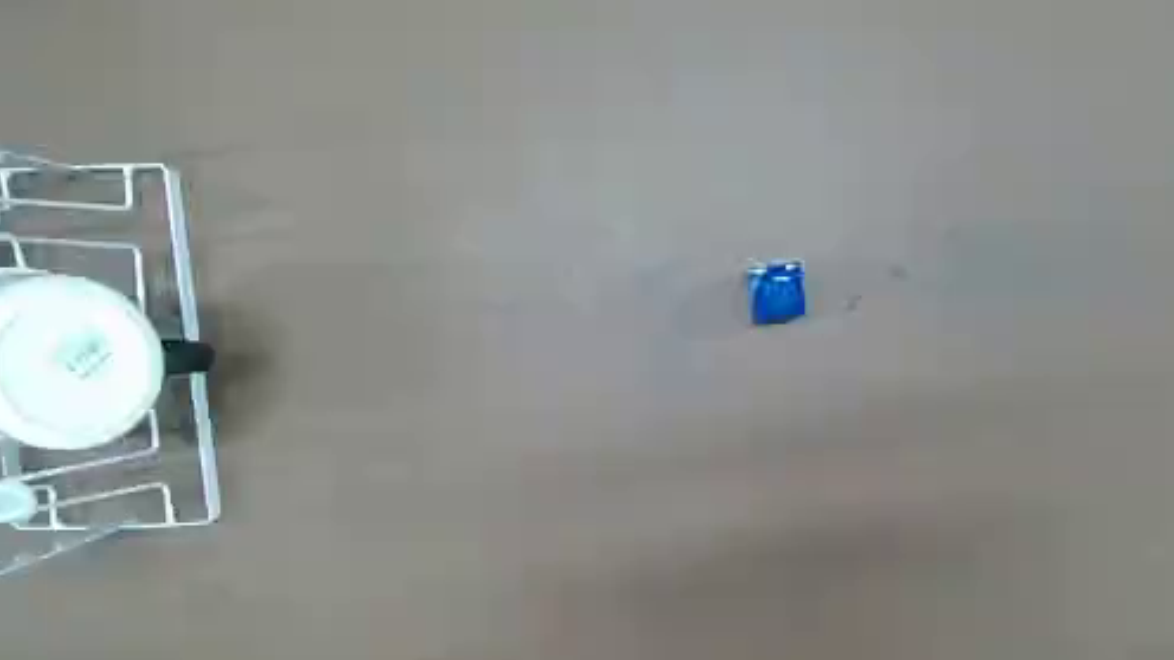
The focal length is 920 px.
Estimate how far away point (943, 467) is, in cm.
58.9
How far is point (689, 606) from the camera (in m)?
0.608
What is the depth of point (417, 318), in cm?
58.1
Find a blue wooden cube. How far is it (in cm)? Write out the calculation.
Location: (775, 282)
Edges: (774, 264), (780, 323)
Size in the image = √((780 − 774)² + (323 − 264)²) = 59 px
True size ≈ 3.4 cm
Depth = focal length × true size ÷ size in the image = 920 × 3.4 ÷ 59 = 53.0 cm
